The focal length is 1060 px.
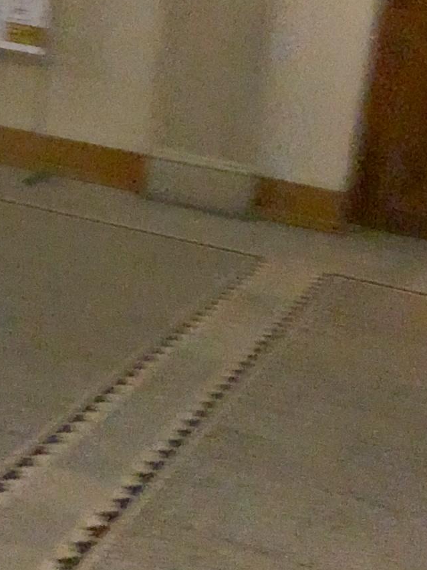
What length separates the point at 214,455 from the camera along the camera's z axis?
315cm

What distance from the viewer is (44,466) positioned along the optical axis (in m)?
2.95

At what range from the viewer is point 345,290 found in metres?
4.78

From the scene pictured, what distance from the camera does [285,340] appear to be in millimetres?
4095

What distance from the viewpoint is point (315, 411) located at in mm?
3533

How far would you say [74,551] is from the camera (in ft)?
8.50

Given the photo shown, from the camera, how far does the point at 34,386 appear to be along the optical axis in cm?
343
